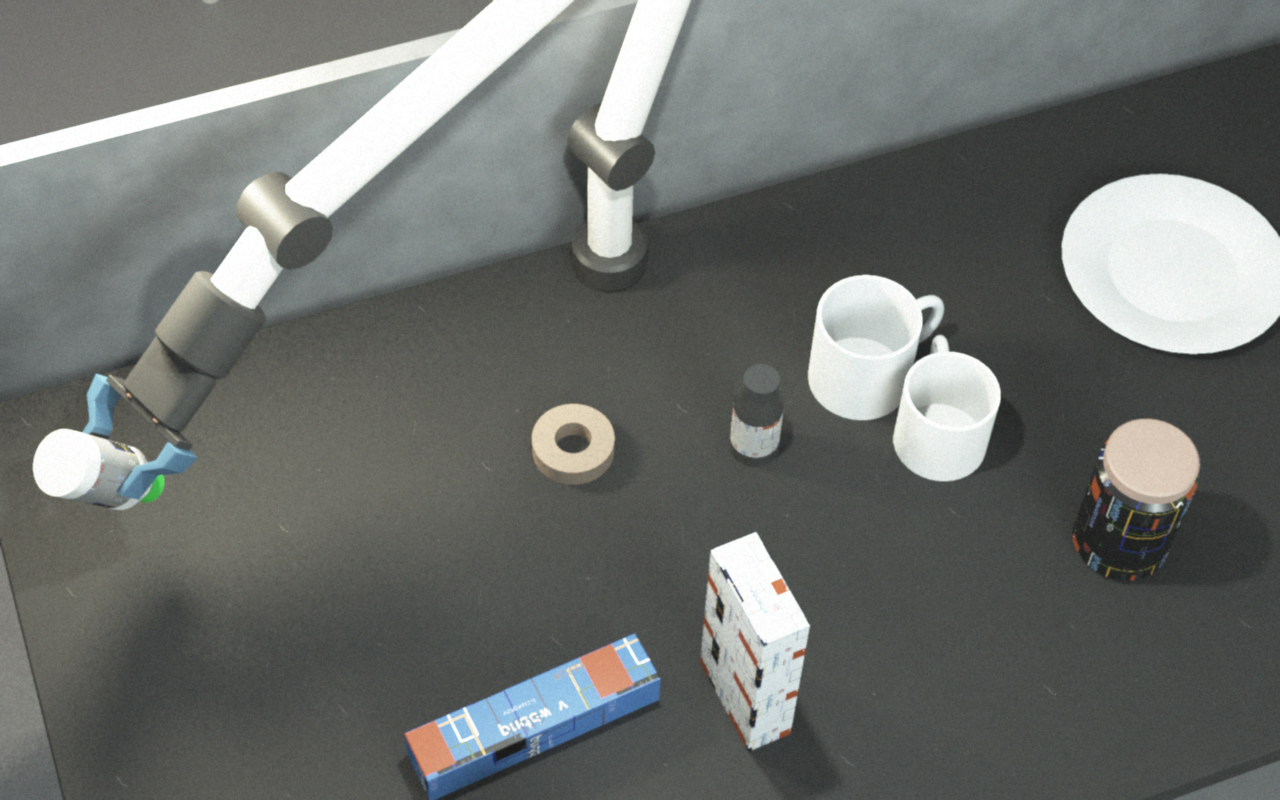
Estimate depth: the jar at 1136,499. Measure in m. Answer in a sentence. The range from the camera to the jar at 1136,499 is 1.7 m.
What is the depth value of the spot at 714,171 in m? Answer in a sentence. In camera coordinates, the spot at 714,171 has a depth of 2.0 m.
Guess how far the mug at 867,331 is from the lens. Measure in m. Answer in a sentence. The mug at 867,331 is at a depth of 1.9 m.
